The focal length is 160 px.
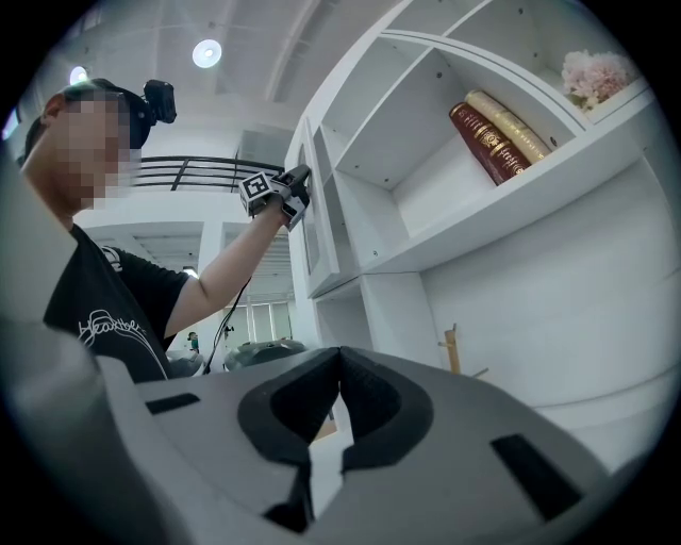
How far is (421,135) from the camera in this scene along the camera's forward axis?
327mm

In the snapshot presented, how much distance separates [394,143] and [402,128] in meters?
0.047

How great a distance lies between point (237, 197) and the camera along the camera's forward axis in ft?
5.567

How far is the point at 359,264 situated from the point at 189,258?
3.489 meters

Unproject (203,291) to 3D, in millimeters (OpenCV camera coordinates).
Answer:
(-301, 47, 292)

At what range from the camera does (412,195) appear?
0.461m

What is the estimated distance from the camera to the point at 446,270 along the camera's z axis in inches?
14.96

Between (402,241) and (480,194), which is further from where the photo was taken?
(402,241)

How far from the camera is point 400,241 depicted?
0.443m

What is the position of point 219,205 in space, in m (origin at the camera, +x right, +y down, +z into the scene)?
(-1.398, -0.746, 1.548)

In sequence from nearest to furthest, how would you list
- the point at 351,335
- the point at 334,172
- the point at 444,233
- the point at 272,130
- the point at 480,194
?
the point at 444,233 < the point at 480,194 < the point at 334,172 < the point at 351,335 < the point at 272,130

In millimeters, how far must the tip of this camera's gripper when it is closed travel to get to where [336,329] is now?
456

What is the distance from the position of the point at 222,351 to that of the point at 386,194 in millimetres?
1640

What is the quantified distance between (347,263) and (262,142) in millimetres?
3802

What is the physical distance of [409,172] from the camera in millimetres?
455

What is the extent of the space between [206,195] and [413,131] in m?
2.205

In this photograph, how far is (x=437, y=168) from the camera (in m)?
0.377

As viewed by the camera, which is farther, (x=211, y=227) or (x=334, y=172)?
(x=211, y=227)

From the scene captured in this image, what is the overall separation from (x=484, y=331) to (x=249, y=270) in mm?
571

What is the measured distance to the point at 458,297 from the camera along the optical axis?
0.351 metres

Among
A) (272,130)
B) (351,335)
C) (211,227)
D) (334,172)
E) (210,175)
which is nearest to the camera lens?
(334,172)

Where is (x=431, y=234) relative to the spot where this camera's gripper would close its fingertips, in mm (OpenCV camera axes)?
(132, -101, 93)

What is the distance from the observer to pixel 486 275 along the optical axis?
0.958 ft

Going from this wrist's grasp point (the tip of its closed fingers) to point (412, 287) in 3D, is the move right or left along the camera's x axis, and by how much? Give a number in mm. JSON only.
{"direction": "right", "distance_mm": 197}

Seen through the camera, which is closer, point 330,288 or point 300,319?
point 330,288

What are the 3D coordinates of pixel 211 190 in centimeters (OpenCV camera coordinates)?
(-182.4, -113.6, 178.5)

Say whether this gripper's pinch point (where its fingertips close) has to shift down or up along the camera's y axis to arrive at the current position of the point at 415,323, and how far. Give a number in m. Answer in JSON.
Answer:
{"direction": "down", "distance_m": 0.077}
